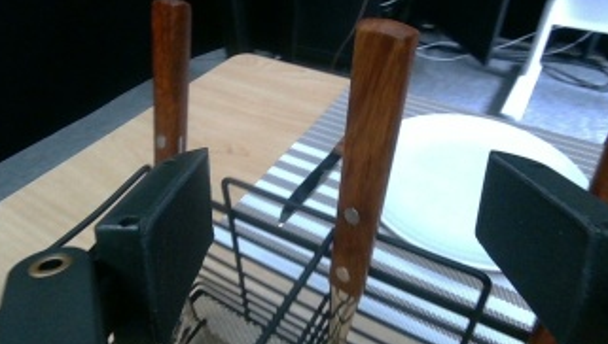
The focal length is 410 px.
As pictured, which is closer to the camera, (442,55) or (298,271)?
(298,271)

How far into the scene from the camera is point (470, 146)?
1.383 ft

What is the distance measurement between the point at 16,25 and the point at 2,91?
6.94 inches

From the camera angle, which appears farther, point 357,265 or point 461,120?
point 461,120

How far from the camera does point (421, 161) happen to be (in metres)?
0.40

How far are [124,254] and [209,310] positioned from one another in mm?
244

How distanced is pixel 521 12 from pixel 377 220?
1.96m

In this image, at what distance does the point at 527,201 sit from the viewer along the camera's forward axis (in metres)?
0.08

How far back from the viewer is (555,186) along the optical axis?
8.0 centimetres

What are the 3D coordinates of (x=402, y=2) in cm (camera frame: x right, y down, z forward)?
(45.1, -77.6, 185.5)

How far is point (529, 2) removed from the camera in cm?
169.6

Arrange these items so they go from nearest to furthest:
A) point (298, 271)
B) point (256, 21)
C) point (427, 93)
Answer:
point (298, 271), point (256, 21), point (427, 93)

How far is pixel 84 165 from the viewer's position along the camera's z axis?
16.67 inches

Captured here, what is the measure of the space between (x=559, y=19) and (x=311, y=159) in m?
1.57

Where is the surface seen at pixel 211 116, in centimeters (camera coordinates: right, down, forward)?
(-11.0, -6.7, 48.7)

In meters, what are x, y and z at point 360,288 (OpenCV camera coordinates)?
(0.021, 0.042, 0.151)

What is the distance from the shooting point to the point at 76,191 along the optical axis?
1.288 ft

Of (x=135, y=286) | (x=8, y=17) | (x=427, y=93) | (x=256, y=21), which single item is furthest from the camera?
(x=427, y=93)

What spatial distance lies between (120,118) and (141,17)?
33.9cm

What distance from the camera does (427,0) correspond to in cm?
196.9

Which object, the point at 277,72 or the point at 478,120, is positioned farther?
the point at 277,72

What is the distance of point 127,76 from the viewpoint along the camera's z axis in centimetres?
135.1
